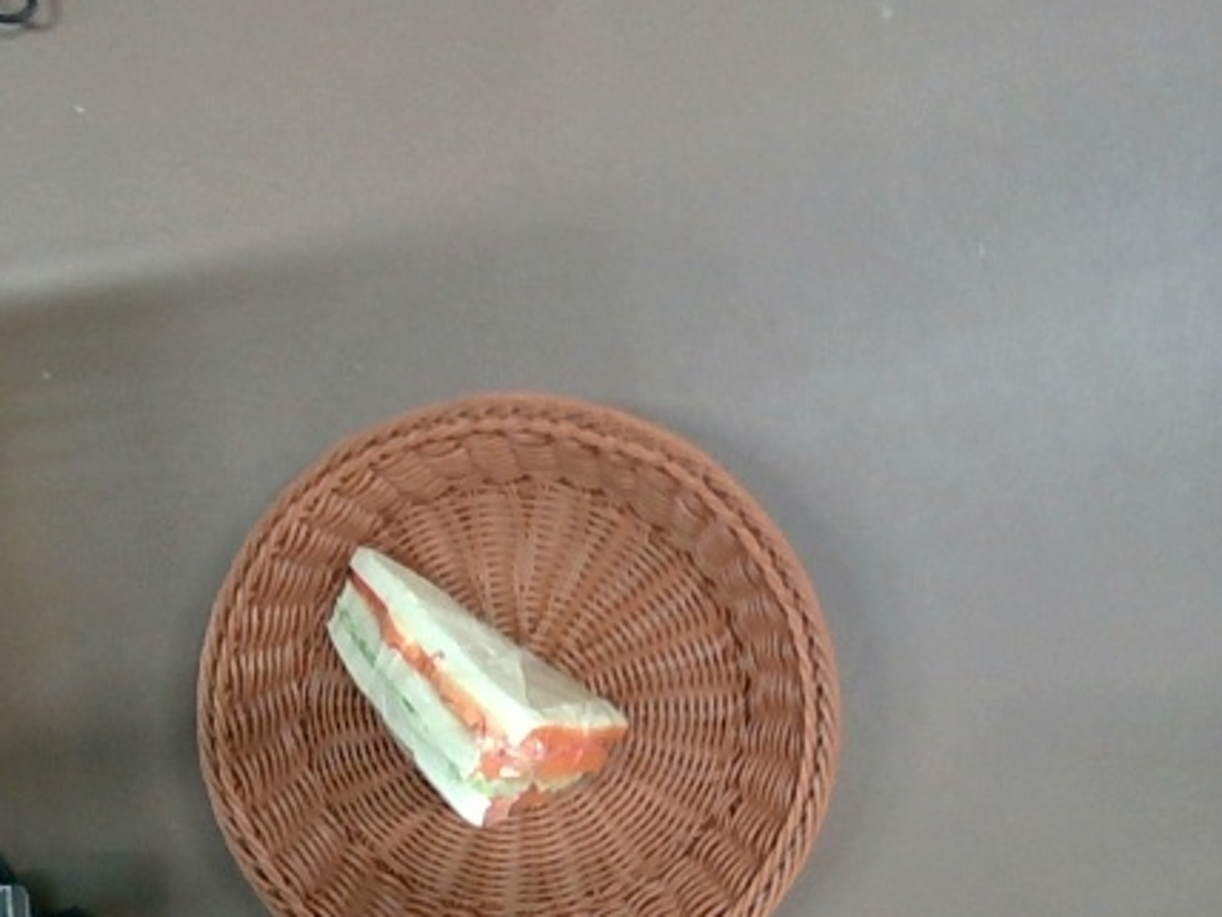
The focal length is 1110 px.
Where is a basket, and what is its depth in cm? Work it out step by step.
Location: (655, 901)
Edge pixels: (198, 712), (837, 712)
Size in pixels = 837 − 198 = 639 px
True size ≈ 29.1 cm
Distance = focal length × true size ÷ size in pixels = 1110 × 29.1 ÷ 639 = 50.5 cm
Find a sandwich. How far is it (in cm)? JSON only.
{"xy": [463, 681], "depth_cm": 44.9}
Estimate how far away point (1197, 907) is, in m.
0.55
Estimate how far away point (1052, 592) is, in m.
0.54
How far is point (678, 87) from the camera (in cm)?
52.9
